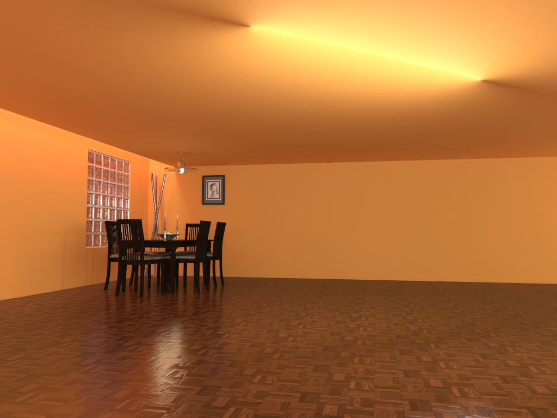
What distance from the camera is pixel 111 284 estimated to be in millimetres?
6135

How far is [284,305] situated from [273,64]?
89.0 inches

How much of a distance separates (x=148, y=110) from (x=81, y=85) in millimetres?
756

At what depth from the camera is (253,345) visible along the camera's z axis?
9.15 ft

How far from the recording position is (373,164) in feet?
23.1

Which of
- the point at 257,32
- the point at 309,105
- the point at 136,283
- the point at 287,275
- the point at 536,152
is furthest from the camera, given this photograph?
the point at 287,275

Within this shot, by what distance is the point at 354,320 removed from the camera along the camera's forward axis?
11.9 feet

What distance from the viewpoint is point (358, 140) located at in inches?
215

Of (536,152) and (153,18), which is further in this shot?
(536,152)

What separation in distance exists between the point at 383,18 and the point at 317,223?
4.90 metres

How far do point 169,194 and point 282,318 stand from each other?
4441 millimetres

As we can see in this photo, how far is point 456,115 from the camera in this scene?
170 inches

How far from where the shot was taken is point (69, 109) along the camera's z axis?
13.6 ft

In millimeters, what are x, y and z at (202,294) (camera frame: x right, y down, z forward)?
(-813, 917, 5166)

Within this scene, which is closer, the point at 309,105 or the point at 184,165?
the point at 309,105

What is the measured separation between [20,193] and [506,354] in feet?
15.1

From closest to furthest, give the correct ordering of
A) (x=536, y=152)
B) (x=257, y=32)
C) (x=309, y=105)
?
(x=257, y=32) < (x=309, y=105) < (x=536, y=152)

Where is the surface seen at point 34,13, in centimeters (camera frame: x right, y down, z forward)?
(-119, -95, 235)

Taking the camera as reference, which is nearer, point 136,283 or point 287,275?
point 136,283

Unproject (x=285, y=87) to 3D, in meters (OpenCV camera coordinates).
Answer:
(0.05, -0.88, 3.53)

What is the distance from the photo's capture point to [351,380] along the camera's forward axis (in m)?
2.14

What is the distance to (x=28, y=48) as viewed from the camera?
280 cm

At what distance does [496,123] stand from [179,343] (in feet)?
11.7
